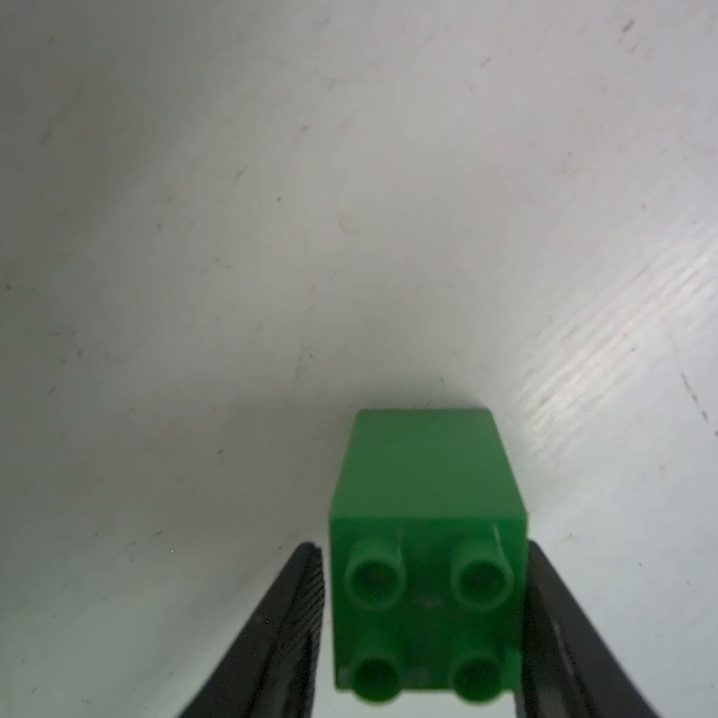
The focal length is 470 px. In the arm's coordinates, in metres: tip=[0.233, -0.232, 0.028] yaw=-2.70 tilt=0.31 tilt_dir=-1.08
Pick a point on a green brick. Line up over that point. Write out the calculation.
Green brick: pixel (429, 524)
Going straight down, the gripper lands at: (420, 566)
Offset right in the picture ≈ 0.002 m
Offset up in the picture ≈ 0.019 m
Picture right, in the arm's axes = (cos(yaw), sin(yaw)) = (cos(-2.70), sin(-2.70)) = (-0.904, -0.427)
Picture up, in the arm's axes = (-sin(yaw), cos(yaw)) = (0.427, -0.904)
Move = offset right × picture right + offset up × picture up = 0.002 × (-0.904, -0.427) + 0.019 × (0.427, -0.904) = (0.006, -0.018) m
Target = tip + move = (0.233, -0.232) + (0.006, -0.018) = (0.239, -0.250) m
Distance to move = √(0.006² + (-0.018)²) = 0.019 m
Lined up before moving (within 0.02 m)? 0.019 < 0.02, so yes
